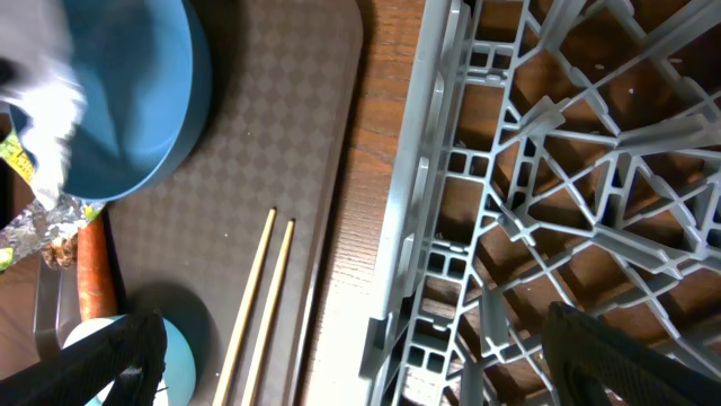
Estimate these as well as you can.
end-effector offset to the light-blue cup at pixel (141, 56)	7.7 inches to the left, 2.1 inches up, 10.8 inches forward.
end effector tip to the chopstick at pixel (251, 287) distance	9.0 inches.
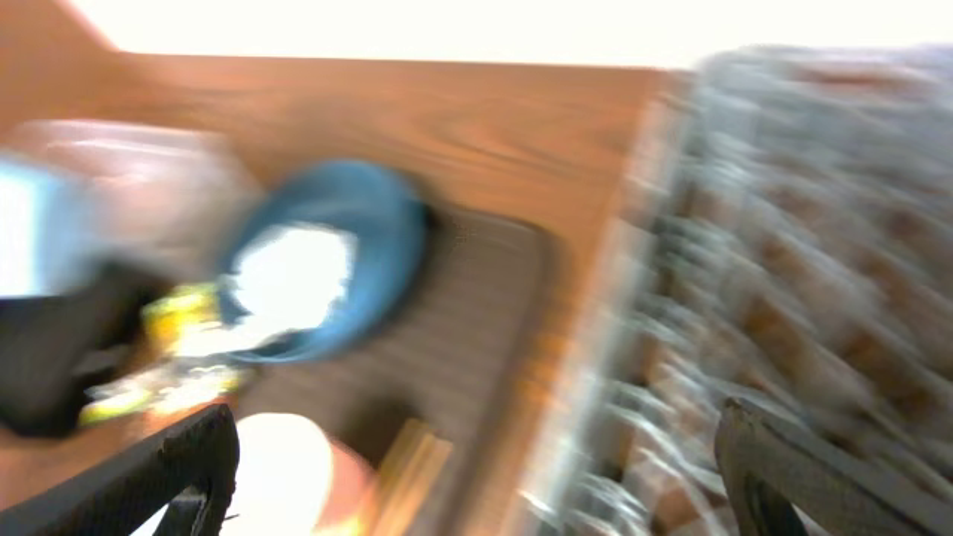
end effector tip to the large dark blue bowl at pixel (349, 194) distance	16.3 inches.
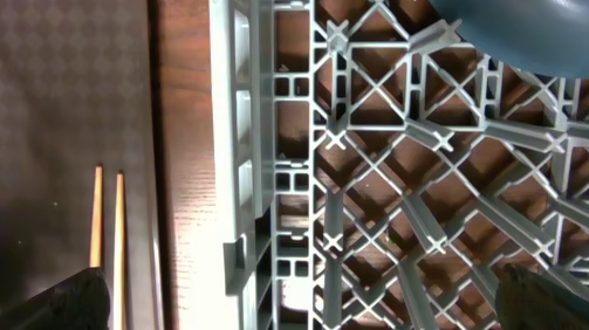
end effector tip to the chopstick at pixel (120, 226) distance	10.0 inches.
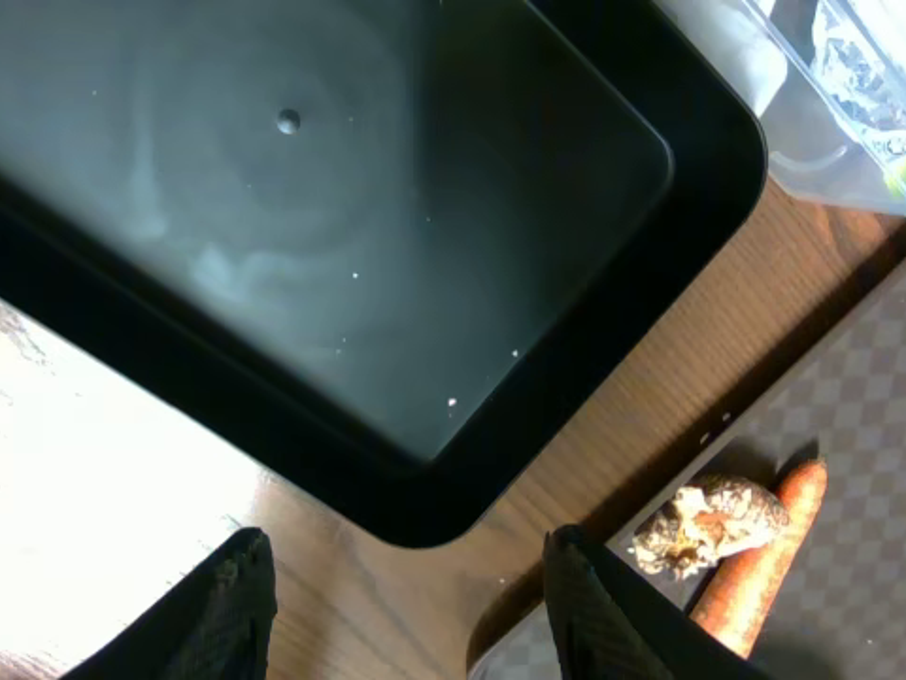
end effector tip to the orange carrot-like stick distance	9.7 inches.
